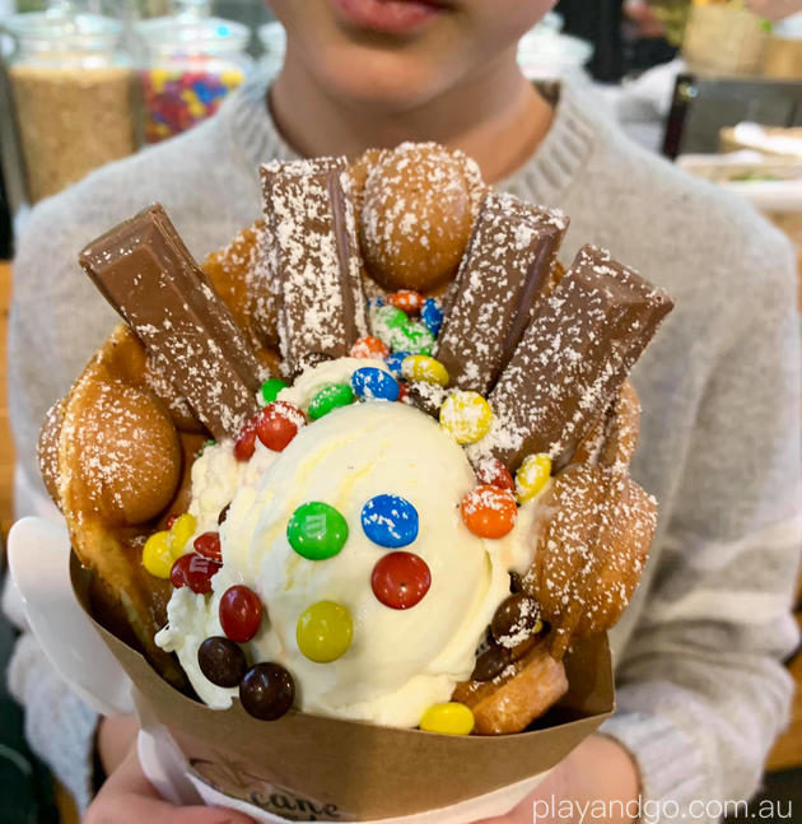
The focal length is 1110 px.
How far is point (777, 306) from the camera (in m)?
0.420
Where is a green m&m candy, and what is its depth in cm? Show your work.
Pixel: (317, 531)
Edges: (289, 521), (345, 540)
Size in pixels = √((345 - 289)² + (540 - 521)²) = 59 px
Actual size ≈ 1.3 cm
Distance from the camera = focal length × actual size / size in pixels = 1110 × 1.3 / 59 = 24.5 cm
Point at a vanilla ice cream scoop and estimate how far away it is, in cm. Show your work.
Pixel: (349, 575)
Edges: (313, 712), (402, 404)
Size in pixels = √((402 - 313)² + (712 - 404)²) = 321 px
Actual size ≈ 7.5 cm
Distance from the camera = focal length × actual size / size in pixels = 1110 × 7.5 / 321 = 25.9 cm
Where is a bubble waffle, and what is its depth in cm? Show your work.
Pixel: (408, 373)
Edges: (82, 378), (632, 440)
Size in pixels = √((632 - 82)² + (440 - 378)²) = 553 px
Actual size ≈ 13.7 cm
Distance from the camera = focal length × actual size / size in pixels = 1110 × 13.7 / 553 = 27.5 cm
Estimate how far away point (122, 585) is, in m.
0.274
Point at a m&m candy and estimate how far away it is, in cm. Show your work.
Pixel: (325, 632)
Edges: (313, 660), (335, 604)
Size in pixels = √((335 - 313)² + (660 - 604)²) = 60 px
Actual size ≈ 1.3 cm
Distance from the camera = focal length × actual size / size in pixels = 1110 × 1.3 / 60 = 24.1 cm
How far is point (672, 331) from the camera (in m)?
0.419
